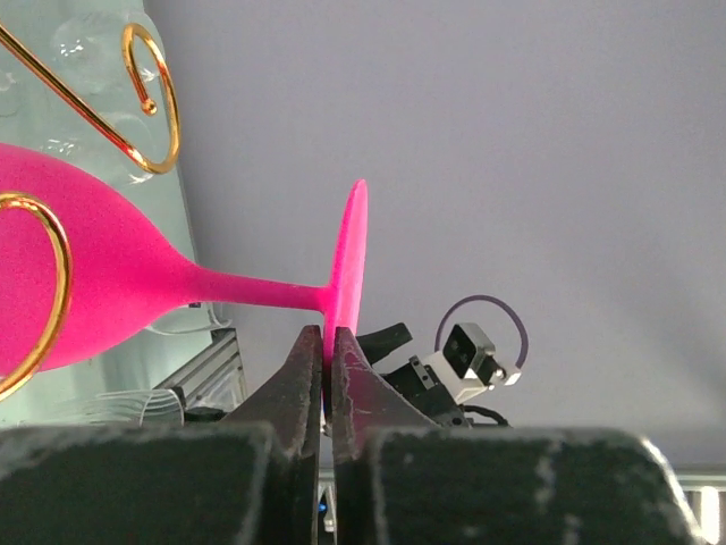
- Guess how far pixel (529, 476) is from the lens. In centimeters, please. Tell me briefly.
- Pixel (529, 476) appears at a camera distance of 3.3 cm.
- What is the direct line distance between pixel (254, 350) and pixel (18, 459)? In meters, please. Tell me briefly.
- The real-world distance between pixel (254, 350) and pixel (18, 459) is approximately 0.921 m.
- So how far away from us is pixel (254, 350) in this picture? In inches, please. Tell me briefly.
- From the viewpoint of this photo, pixel (254, 350) is 36.3 in away.
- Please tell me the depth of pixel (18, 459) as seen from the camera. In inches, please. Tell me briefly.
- Pixel (18, 459) is at a depth of 1.2 in.
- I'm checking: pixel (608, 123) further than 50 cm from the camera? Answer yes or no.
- Yes
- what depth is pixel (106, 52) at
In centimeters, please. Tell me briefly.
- Seen from the camera, pixel (106, 52) lies at a depth of 43.8 cm.
